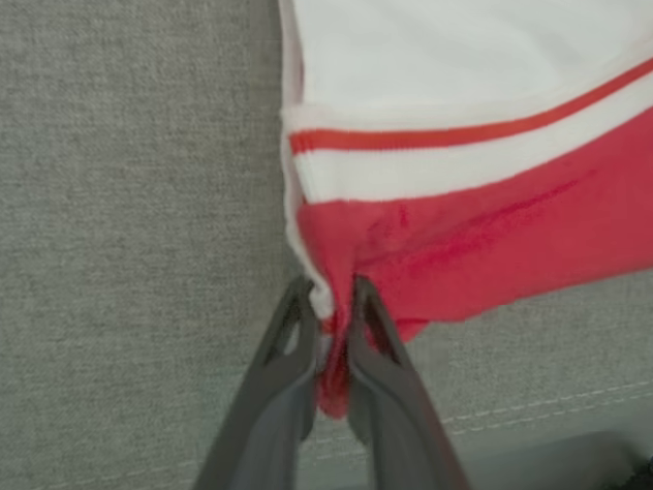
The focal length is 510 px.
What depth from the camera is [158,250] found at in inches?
5.00

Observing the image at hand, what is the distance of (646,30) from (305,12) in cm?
10.7

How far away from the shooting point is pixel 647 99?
0.503 ft

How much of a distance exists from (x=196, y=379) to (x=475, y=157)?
9.3 centimetres

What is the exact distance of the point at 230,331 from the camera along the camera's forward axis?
5.18 inches

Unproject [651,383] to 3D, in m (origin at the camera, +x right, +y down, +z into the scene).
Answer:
(0.109, 0.046, 0.168)

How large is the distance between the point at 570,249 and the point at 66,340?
14.3 centimetres

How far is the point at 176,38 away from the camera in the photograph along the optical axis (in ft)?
0.426

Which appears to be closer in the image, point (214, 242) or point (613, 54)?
point (214, 242)

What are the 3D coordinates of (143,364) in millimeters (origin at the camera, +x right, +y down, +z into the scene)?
(-47, 30, 126)

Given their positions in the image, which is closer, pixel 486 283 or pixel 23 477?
pixel 23 477

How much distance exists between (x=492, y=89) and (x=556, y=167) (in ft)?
0.094

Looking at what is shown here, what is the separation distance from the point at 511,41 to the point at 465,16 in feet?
0.051

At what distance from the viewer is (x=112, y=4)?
0.127 m

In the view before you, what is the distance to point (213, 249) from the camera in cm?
13.0

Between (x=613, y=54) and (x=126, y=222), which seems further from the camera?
(x=613, y=54)

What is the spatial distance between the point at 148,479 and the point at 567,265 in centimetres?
13.4

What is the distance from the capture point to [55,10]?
0.405 feet

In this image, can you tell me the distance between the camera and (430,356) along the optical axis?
14.6cm

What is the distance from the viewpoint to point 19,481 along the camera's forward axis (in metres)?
0.120

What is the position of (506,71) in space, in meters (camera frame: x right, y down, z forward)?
(0.050, -0.048, 0.143)
